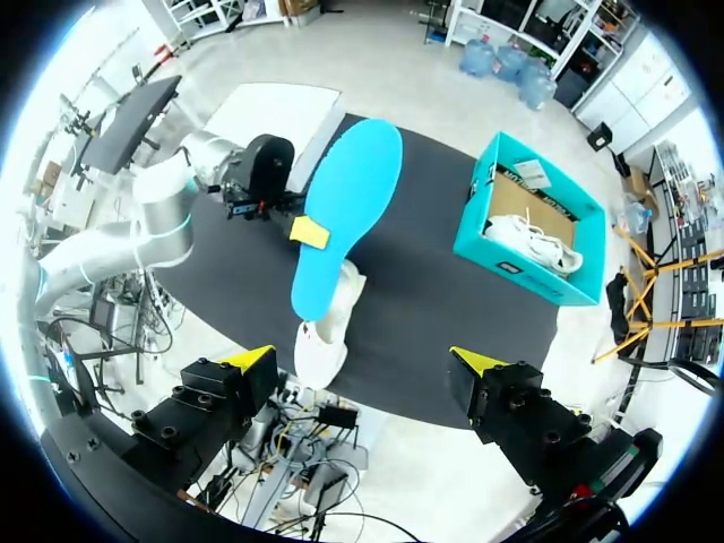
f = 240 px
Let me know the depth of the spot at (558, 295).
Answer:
45.0cm
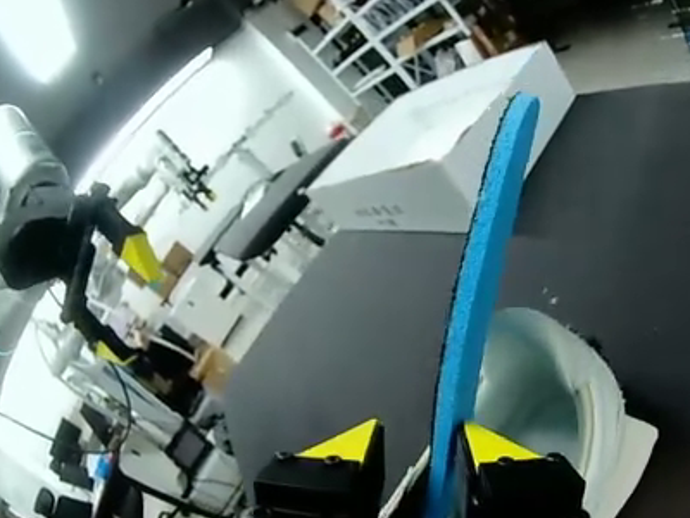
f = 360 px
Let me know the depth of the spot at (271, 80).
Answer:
448.0cm
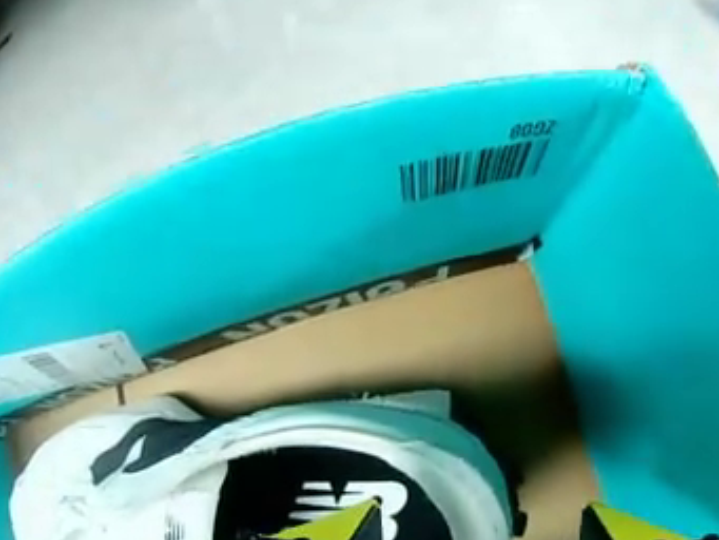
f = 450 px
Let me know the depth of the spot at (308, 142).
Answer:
9.9cm
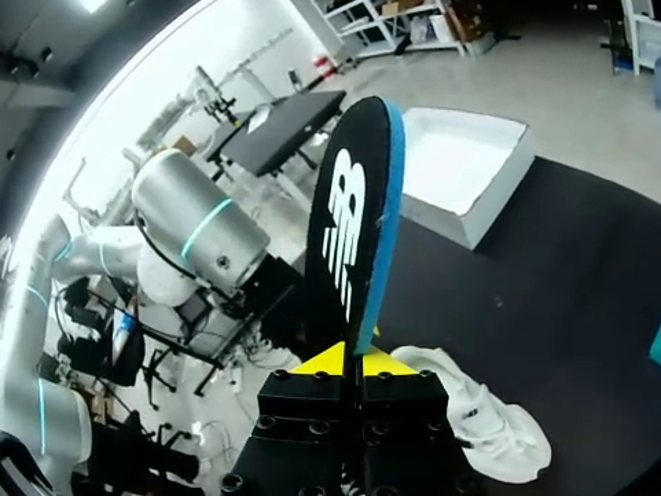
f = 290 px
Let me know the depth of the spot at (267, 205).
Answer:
291.8cm
